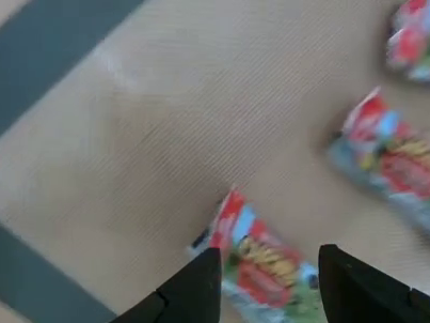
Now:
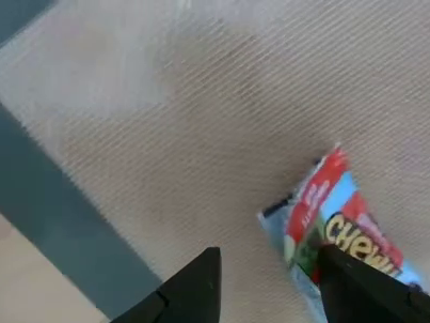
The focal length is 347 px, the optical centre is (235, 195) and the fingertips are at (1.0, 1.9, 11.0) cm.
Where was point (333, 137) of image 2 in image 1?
[230, 182]
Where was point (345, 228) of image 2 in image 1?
[253, 246]
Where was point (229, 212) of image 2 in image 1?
[164, 249]
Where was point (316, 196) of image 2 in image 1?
[226, 226]
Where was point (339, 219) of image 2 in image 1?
[247, 240]
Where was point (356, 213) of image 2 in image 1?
[259, 233]
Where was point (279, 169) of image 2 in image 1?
[195, 212]
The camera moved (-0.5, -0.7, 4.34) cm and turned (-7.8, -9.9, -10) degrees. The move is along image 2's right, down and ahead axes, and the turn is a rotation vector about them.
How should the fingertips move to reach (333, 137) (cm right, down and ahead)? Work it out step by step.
Same point in image 1: (230, 182)
Lens distortion: small
Without the rotation = (230, 182) rotated by (7.8, 9.9, 10) degrees = (297, 138)
Parallax in x = 297 − 333 = -36 px
Pixels from centre = 297 − 235 = 62 px
Depth = (focal length × move right − pixels from centre × move ahead) / parallax = (347 × (-0.5) − 62 × 4.34) / (-36) = (-173.5 − 269.08) / (-36) = -442.58 / (-36) = 12.3 cm
Right of the camera = (x − centre x) × depth / focal length = (333 − 235) × 12.3 / 347 = 3.5 cm
Down from the camera = (y − centre y) × depth / focal length = (137 − 195) × 12.3 / 347 = -2.1 cm
From the fingertips = (right, down, depth) − fingertips = (3.5, -2.1, 12.3) − (1.0, 1.9, 11.0) = (2.5, -4.0, 1.3) cm
Would the fingertips close on that exact spot? no
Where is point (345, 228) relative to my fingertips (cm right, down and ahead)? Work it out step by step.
Same point in image 1: (253, 246)
Lens distortion: small
Without the rotation = (253, 246) rotated by (7.8, 9.9, 10) degrees = (308, 207)
Parallax in x = 308 − 345 = -37 px
Pixels from centre = 308 − 235 = 73 px
Depth = (focal length × move right − pixels from centre × move ahead) / parallax = (347 × (-0.5) − 73 × 4.34) / (-37) = (-173.5 − 316.82) / (-37) = -490.32 / (-37) = 13.3 cm
Right of the camera = (x − centre x) × depth / focal length = (345 − 235) × 13.3 / 347 = 4.2 cm
Down from the camera = (y − centre y) × depth / focal length = (228 − 195) × 13.3 / 347 = 1.3 cm
From the fingertips = (right, down, depth) − fingertips = (4.2, 1.3, 13.3) − (1.0, 1.9, 11.0) = (3.2, -0.6, 2.3) cm
Would the fingertips close on that exact spot? no
